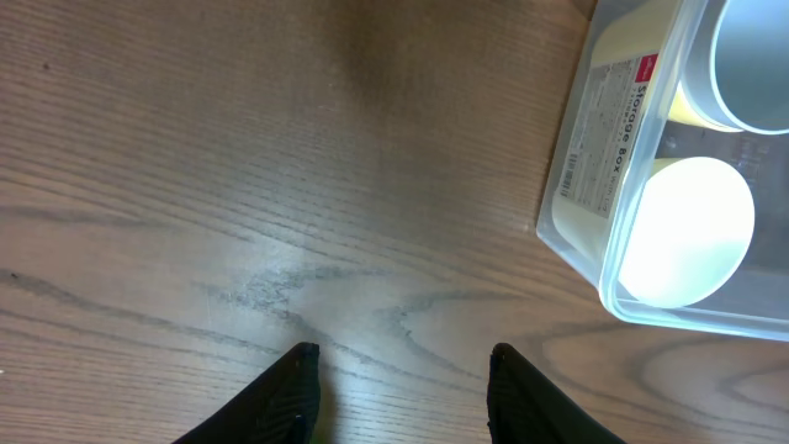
With respect to the fingers, the white cup at column 735, row 75 is located on the right.
With respect to the fingers, the container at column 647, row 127 is located on the right.
Aligning the fingers with the white cup at column 735, row 75, as seen in the wrist camera, takes a vertical move of 5.4 centimeters up.
